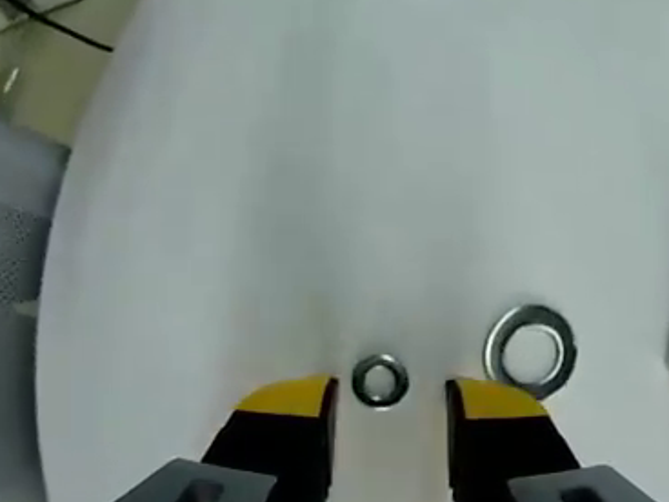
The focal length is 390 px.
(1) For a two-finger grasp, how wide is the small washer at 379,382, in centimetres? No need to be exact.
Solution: Around 2 cm, I'd say.
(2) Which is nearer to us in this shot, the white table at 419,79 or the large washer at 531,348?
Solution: Closer: the large washer
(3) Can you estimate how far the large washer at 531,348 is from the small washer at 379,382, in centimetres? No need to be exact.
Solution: I'd say 5 cm.
